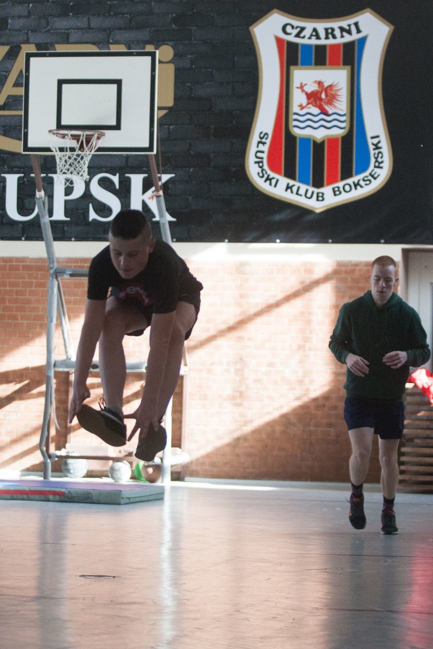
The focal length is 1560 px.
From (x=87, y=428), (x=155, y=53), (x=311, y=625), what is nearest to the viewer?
(x=311, y=625)

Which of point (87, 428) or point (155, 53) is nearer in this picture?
point (87, 428)

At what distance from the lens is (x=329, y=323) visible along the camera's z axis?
15.7 metres

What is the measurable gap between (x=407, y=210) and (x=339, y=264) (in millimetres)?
873

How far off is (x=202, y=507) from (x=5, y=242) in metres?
5.43

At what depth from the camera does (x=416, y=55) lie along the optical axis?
51.7ft

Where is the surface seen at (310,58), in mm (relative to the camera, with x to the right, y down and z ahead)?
(967, -2734, 16018)

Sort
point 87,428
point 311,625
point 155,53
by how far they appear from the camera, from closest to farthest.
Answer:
point 311,625 < point 87,428 < point 155,53

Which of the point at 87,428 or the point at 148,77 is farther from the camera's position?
the point at 148,77

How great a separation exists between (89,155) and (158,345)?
283 inches

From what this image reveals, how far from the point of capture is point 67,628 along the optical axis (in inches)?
209

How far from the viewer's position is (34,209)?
16676 millimetres

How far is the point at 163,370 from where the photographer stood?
24.3 feet

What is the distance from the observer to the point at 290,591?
669cm

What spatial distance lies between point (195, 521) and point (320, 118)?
633cm

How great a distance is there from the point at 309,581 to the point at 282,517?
14.4 ft

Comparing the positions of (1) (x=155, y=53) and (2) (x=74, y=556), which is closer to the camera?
(2) (x=74, y=556)

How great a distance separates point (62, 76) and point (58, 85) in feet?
0.29

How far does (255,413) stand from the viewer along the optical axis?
52.0ft

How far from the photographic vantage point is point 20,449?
53.6 feet

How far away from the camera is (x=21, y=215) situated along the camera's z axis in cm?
1673

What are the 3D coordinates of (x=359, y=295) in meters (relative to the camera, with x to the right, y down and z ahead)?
(1.43, -0.29, 15.65)

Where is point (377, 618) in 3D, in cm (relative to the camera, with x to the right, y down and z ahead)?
(60, 110, 583)
